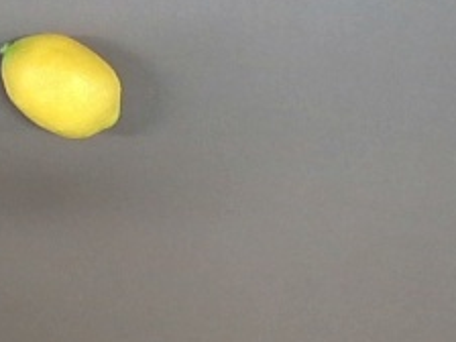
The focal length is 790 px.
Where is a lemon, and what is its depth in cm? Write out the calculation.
Pixel: (60, 82)
Endpoints: (5, 85), (119, 85)
Apparent size = 119 - 5 = 114 px
Actual size ~ 7.8 cm
Distance from the camera = focal length * actual size / apparent size = 790 * 7.8 / 114 = 54.1 cm
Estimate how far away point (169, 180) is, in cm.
59.6
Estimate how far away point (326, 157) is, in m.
0.592
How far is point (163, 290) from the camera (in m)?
0.615
